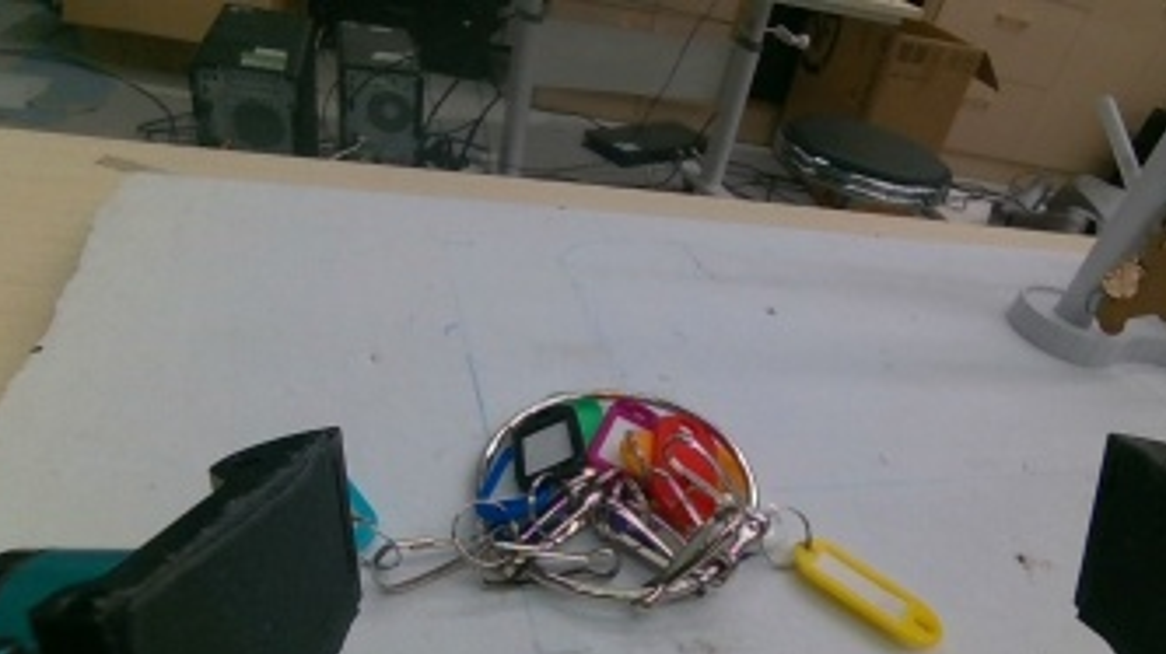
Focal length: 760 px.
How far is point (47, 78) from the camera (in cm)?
188.0
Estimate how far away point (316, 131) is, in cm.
148.2
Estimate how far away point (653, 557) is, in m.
0.211
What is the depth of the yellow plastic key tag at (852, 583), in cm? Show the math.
Real span ≈ 4.7 cm
Endpoints: (796, 547), (937, 638)
Apparent span = sqrt((937 - 796)^2 + (638 - 547)^2) = 168 px
Depth = focal length * real span / apparent span = 760 * 4.7 / 168 = 21.3 cm
